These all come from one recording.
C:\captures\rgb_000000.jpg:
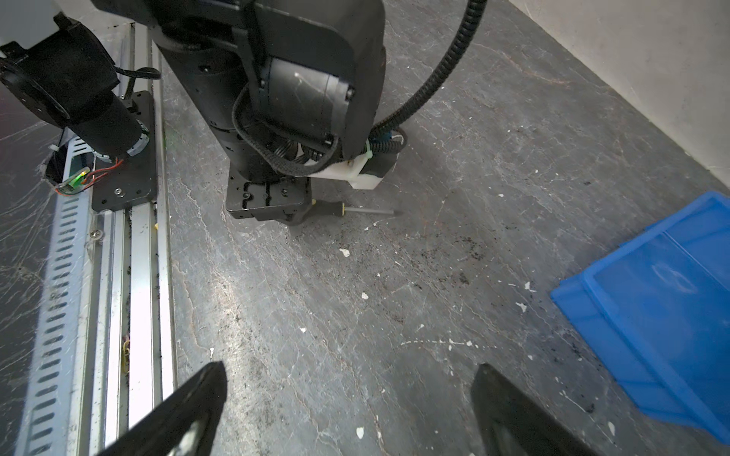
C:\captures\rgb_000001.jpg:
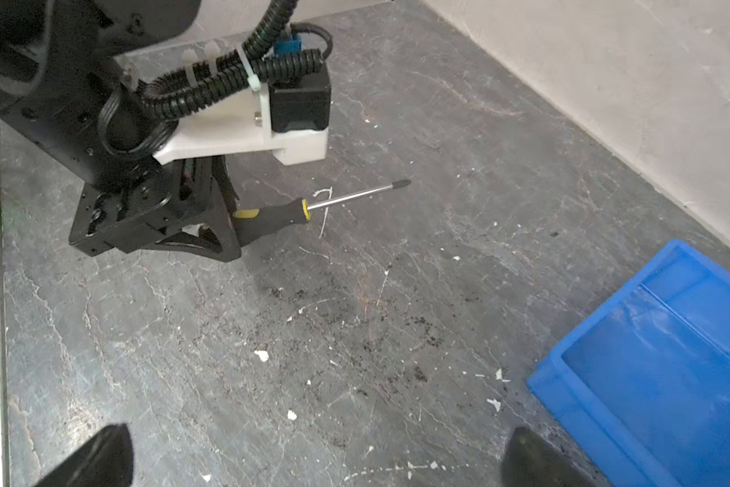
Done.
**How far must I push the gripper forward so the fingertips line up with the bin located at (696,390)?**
The remaining forward travel before the fingers are even with the bin located at (696,390) is 16.9 cm.

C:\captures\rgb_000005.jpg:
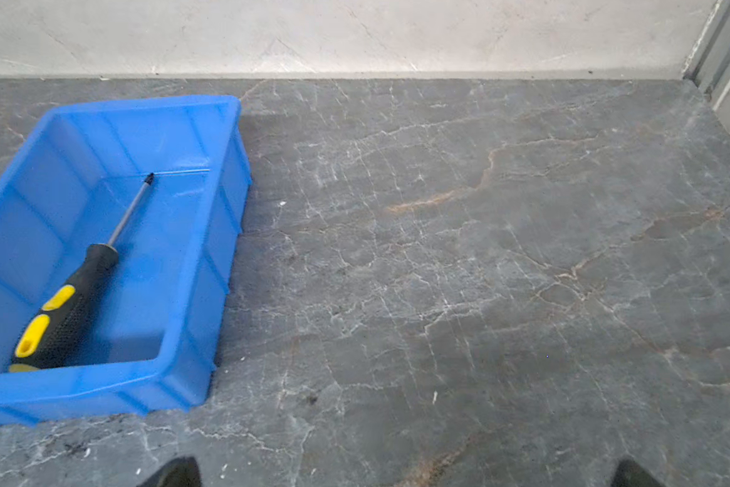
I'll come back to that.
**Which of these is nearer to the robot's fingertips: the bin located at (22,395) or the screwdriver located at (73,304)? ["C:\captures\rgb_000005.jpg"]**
Of the bin located at (22,395) and the screwdriver located at (73,304), the one with less distance to the fingertips is the bin.

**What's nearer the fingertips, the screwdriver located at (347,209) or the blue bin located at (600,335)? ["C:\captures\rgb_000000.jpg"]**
Weighing the screwdriver located at (347,209) against the blue bin located at (600,335), the one closer to the hand is the screwdriver.

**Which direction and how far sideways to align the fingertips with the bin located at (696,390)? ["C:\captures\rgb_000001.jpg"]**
The sideways correction needed to align the end effector with the bin located at (696,390) is 32.7 cm to the right.

